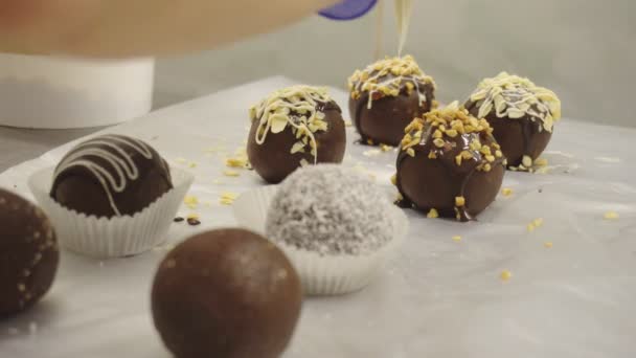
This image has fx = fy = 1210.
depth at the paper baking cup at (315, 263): 0.362 m.
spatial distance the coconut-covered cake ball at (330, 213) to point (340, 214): 0.003 m.
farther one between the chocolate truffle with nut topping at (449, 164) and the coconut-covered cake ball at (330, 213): The chocolate truffle with nut topping.
